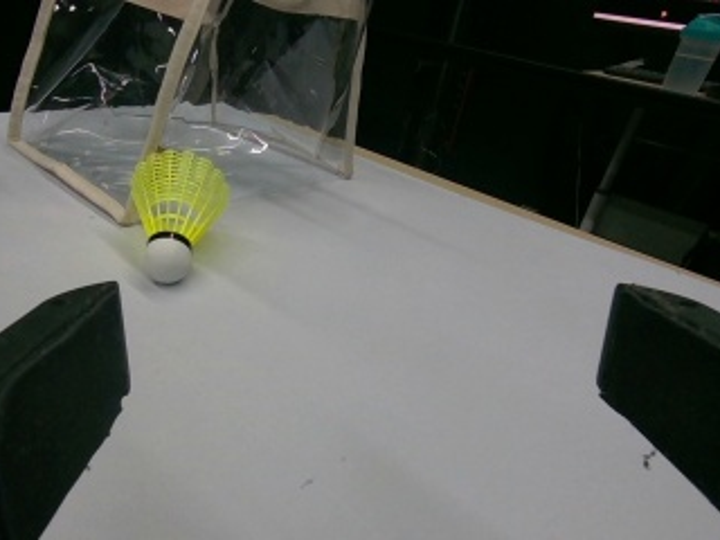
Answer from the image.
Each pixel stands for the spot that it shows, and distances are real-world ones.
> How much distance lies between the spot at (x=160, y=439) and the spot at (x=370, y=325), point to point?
134 mm
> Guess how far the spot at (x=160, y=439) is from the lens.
187 mm
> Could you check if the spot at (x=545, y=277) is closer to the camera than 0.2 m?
no
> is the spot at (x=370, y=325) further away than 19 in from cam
no
